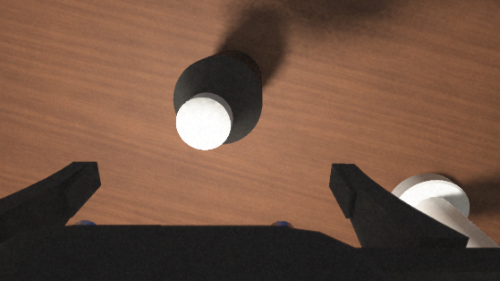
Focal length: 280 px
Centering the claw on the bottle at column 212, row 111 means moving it 0.6 cm to the left and 1.0 cm up.
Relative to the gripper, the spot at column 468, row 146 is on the right.
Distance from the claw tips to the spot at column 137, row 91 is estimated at 25.6 cm.
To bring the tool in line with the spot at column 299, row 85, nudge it right.
